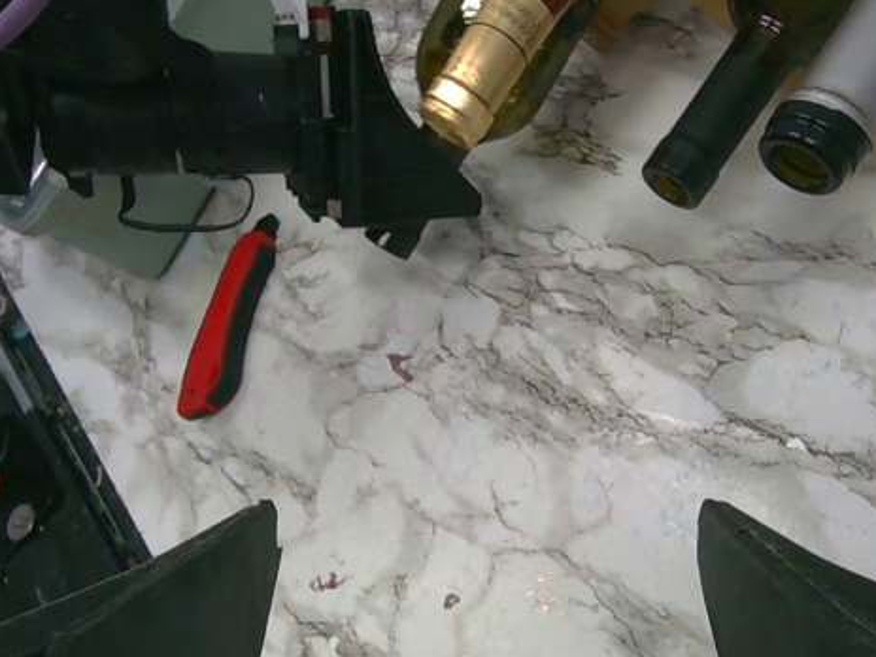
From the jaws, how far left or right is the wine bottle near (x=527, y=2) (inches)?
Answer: Right by 0.5 inches.
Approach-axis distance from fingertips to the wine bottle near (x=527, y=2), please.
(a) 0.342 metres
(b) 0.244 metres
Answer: b
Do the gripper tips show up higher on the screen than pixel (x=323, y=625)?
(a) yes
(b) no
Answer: a
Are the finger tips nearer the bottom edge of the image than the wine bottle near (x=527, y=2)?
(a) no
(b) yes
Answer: b
